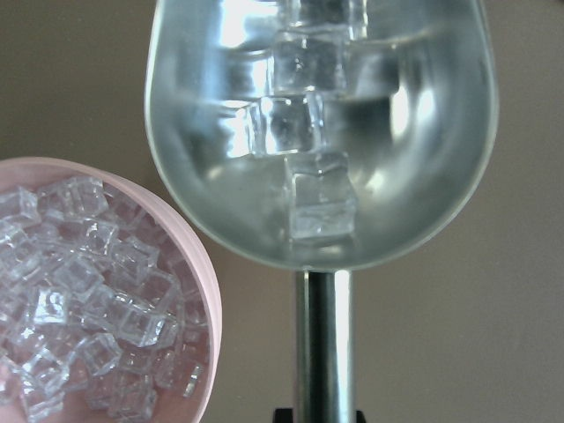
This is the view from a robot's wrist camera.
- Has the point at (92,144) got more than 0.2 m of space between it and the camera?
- yes
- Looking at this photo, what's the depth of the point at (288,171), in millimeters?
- 114 mm from the camera.
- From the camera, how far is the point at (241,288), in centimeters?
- The point at (241,288) sits about 31.3 cm away.
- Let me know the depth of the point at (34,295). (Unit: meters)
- Roughly 0.263 m from the viewpoint.
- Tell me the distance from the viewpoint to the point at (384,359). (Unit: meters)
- Maybe 0.305 m.
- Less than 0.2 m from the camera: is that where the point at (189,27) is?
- yes
